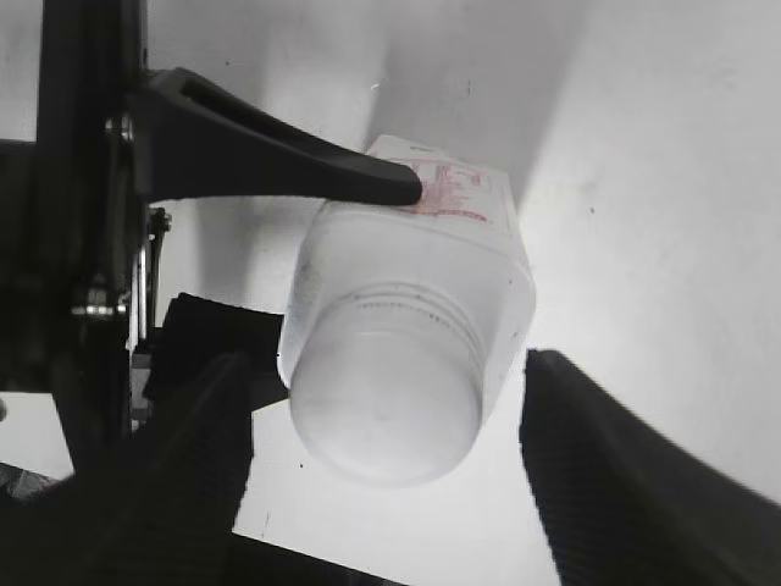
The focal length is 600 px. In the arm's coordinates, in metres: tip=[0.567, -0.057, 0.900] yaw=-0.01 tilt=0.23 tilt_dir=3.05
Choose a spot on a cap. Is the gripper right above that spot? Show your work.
Cap: at (385, 416)
Spot straight below the gripper: (387, 396)
Offset right in the picture ≈ 0.000 m
Offset up in the picture ≈ -0.003 m
Picture right, in the arm's axes = (cos(yaw), sin(yaw)) = (cos(-0.01), sin(-0.01)) = (1.000, -0.010)
Picture up, in the arm's axes = (-sin(yaw), cos(yaw)) = (0.010, 1.000)
Move = offset right × picture right + offset up × picture up = 0.000 × (1.000, -0.010) + (-0.003) × (0.010, 1.000) = (0.000, -0.003) m
New position = tip + move = (0.567, -0.057) + (0.000, -0.003) = (0.567, -0.060) m
Distance to move = √(0.000² + (-0.003)²) = 0.003 m
Lined up (within 0.02 m)? 0.003 < 0.02, so yes
